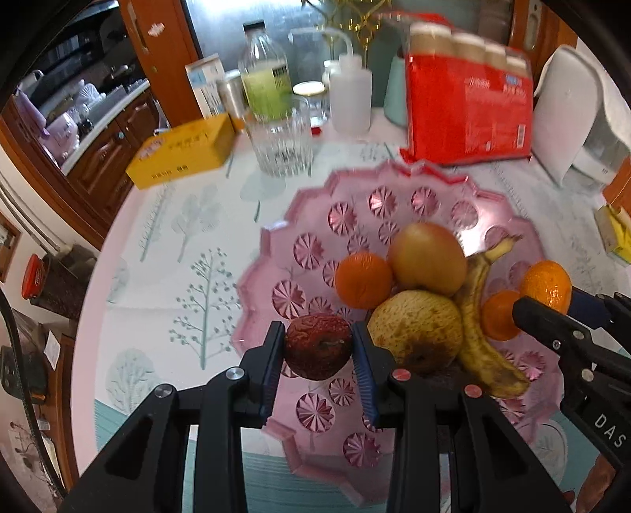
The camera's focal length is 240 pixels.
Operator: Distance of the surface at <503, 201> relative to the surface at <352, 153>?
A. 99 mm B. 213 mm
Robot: B. 213 mm
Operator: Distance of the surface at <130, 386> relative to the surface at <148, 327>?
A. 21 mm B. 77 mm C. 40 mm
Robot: B. 77 mm
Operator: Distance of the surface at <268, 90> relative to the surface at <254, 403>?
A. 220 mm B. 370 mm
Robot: B. 370 mm
